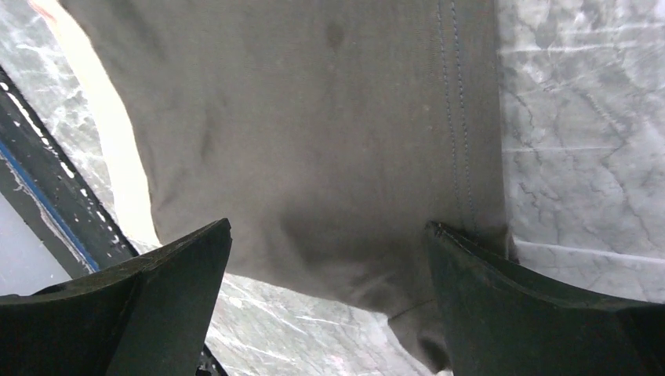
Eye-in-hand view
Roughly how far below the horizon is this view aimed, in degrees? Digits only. 54
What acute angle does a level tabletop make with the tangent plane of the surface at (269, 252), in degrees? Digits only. 2
